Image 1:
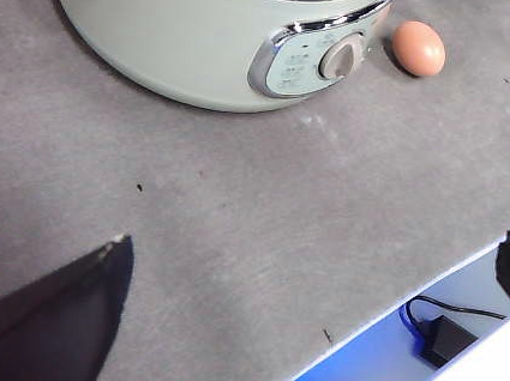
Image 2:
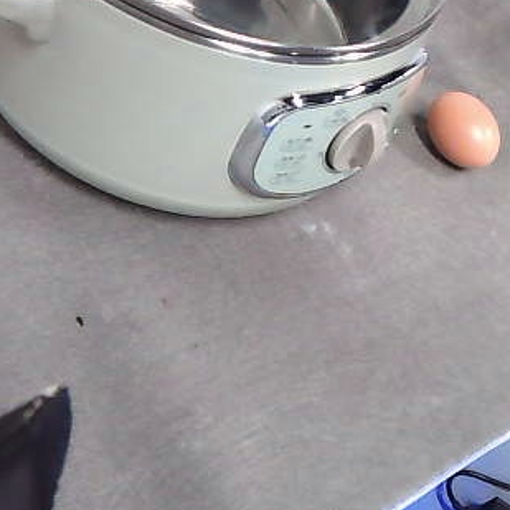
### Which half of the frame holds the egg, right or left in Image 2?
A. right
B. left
A. right

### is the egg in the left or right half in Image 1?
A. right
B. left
A. right

